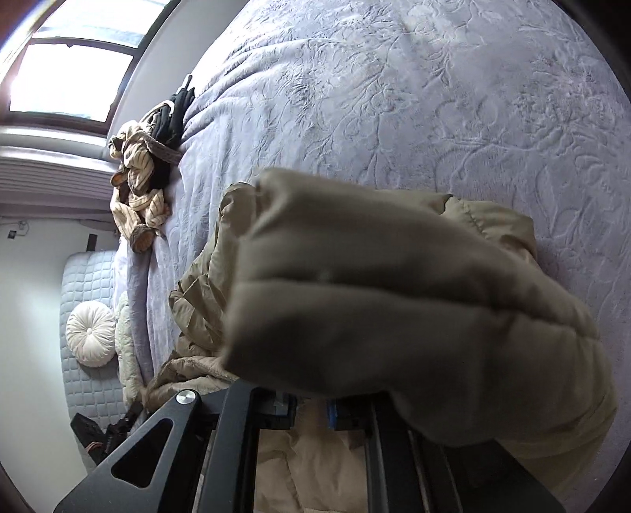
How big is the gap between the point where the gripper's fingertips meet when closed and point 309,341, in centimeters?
6.9

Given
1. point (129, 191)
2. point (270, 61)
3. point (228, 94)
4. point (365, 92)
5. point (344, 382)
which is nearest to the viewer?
point (344, 382)

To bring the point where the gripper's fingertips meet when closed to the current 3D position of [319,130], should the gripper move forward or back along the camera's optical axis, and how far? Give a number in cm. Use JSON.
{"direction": "forward", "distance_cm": 10.0}

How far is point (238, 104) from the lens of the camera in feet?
1.203

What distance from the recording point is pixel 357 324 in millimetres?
63

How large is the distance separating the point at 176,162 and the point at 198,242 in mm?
344

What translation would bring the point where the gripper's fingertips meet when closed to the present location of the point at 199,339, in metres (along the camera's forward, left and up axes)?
(0.155, 0.143, -0.055)

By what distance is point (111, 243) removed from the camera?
5.226ft

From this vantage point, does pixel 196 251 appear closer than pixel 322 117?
No

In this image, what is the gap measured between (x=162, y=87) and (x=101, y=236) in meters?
1.354

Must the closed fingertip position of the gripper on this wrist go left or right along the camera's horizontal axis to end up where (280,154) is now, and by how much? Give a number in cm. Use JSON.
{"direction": "left", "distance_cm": 3.6}

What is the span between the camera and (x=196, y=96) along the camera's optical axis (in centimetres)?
58.1

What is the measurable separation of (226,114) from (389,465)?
532 millimetres

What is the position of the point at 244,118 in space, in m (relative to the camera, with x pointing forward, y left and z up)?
(0.347, 0.110, 0.256)

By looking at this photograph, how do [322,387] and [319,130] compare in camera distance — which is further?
[319,130]

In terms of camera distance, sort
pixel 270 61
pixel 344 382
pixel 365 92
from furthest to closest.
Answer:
pixel 270 61, pixel 365 92, pixel 344 382

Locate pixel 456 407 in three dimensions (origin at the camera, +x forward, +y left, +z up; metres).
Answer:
(0.055, -0.045, -0.042)

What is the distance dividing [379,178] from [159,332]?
721mm

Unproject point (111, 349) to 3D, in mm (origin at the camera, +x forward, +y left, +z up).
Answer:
(939, 1068, -429)

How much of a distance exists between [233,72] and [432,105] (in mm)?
499

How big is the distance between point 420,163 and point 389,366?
0.515 ft

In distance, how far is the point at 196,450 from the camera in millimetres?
52

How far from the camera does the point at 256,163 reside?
303 millimetres

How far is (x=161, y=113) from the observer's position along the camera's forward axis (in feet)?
2.077

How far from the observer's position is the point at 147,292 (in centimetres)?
70.6

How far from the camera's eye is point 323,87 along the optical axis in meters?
0.231

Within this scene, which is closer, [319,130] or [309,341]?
[309,341]
